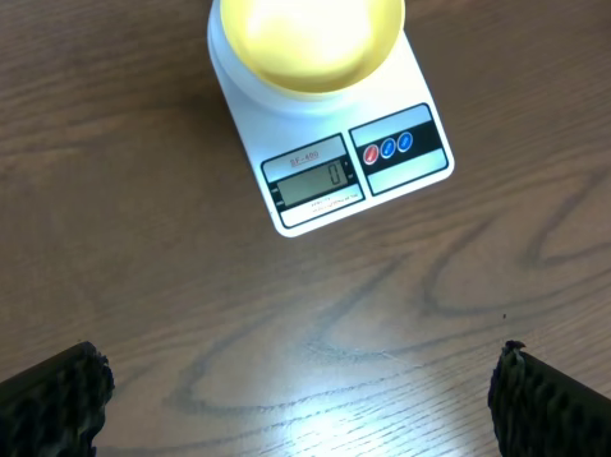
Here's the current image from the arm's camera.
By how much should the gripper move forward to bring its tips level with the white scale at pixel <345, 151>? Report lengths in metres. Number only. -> 0.245
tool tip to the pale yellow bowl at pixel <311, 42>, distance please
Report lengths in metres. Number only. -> 0.270
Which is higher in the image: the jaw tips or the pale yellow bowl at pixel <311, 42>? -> the pale yellow bowl at pixel <311, 42>
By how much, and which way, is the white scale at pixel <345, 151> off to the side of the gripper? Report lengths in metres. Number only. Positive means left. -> -0.032
